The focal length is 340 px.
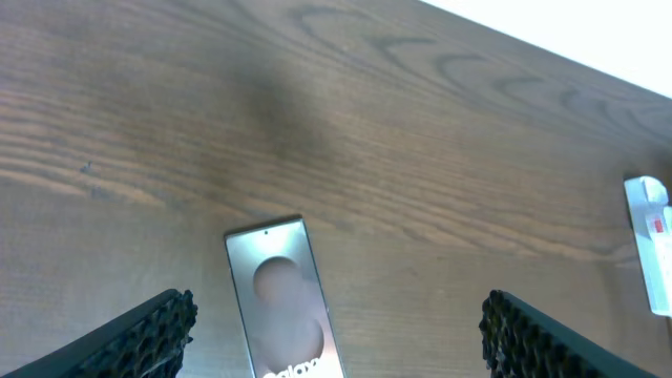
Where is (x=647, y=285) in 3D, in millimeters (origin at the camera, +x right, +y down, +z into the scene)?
(454, 141, 498)

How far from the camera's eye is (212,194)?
32.0 cm

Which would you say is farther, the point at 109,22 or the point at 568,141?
the point at 568,141

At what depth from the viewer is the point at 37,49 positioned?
299 millimetres

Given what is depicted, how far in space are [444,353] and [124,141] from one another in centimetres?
37.9

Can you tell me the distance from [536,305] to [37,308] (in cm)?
50.4

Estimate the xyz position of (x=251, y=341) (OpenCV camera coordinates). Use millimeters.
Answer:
(-76, 132, 293)

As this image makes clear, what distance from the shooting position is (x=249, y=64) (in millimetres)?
368

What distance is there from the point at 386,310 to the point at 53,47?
40.0 centimetres

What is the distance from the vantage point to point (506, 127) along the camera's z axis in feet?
1.600

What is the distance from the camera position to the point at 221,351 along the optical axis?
0.948ft

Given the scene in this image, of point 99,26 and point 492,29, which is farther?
point 492,29

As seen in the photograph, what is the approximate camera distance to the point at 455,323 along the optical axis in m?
0.374

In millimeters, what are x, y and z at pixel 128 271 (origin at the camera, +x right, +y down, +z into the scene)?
(-175, 68, 281)

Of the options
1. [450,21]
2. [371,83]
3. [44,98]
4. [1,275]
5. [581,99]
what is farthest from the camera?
[581,99]

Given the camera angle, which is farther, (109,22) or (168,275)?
(109,22)

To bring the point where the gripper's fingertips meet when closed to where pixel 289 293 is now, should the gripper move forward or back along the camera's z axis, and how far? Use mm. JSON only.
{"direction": "forward", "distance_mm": 217}

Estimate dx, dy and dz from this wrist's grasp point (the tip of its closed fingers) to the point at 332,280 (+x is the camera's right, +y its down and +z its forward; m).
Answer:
(-0.006, 0.057, 0.243)

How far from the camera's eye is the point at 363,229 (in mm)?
365

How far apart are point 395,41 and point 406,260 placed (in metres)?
0.288

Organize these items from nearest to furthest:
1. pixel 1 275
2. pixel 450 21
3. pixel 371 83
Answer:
pixel 1 275, pixel 371 83, pixel 450 21

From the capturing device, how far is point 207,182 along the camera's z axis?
32.1 centimetres

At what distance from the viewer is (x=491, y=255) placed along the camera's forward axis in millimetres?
416

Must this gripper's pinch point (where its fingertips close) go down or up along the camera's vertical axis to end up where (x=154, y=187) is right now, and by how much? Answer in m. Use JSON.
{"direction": "up", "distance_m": 0.036}

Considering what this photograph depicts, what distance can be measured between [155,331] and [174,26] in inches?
14.16

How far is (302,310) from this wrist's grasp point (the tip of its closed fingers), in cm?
23.3

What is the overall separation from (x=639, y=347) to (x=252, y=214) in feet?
1.802
